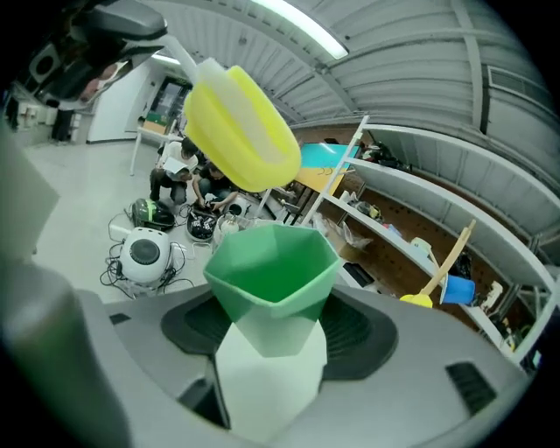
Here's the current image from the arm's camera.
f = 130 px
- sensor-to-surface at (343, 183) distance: 1.89 m.
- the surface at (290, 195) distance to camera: 2.57 m.
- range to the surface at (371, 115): 1.48 m.
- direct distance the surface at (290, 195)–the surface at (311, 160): 0.83 m.
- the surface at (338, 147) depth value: 1.54 m.
